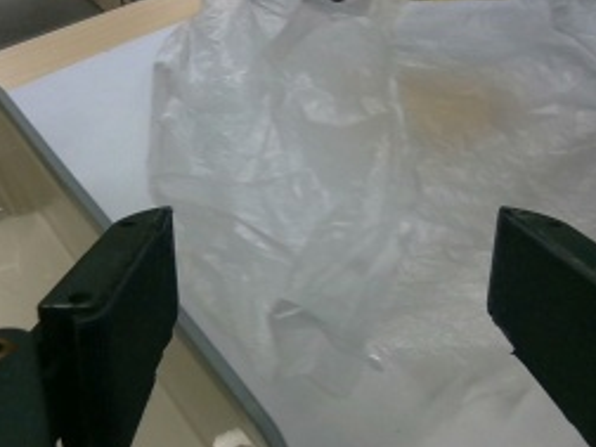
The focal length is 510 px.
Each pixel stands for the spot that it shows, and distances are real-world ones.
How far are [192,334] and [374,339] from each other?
0.121 meters

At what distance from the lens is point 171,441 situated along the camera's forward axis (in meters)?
0.219

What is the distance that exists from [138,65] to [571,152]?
1.046ft

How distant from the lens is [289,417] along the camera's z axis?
0.749 ft

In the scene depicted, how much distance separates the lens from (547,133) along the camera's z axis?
33.4 centimetres

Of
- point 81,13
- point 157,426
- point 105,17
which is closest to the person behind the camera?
point 157,426

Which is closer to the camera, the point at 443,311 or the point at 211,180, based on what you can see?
the point at 443,311

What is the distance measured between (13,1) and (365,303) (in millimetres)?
2119

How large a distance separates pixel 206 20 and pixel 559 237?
0.290m

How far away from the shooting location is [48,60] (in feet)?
1.434

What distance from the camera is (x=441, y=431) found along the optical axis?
0.740 feet

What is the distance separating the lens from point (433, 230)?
29.4cm

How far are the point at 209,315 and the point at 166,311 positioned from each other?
6.79 inches

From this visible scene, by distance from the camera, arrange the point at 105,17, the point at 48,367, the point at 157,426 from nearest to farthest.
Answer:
the point at 48,367 < the point at 157,426 < the point at 105,17

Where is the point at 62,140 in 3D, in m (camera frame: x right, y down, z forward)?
(-0.159, -0.056, 0.340)

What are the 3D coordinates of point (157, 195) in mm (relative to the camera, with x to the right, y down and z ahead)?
(-85, -17, 308)

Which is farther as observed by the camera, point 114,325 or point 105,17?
point 105,17

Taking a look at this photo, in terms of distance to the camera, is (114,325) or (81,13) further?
(81,13)

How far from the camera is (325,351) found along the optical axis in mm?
248

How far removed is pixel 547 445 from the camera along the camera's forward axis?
223 mm

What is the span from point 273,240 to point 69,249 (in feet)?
0.357

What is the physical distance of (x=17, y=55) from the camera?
444 mm

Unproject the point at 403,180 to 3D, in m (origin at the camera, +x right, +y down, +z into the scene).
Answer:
(0.064, -0.026, 0.314)
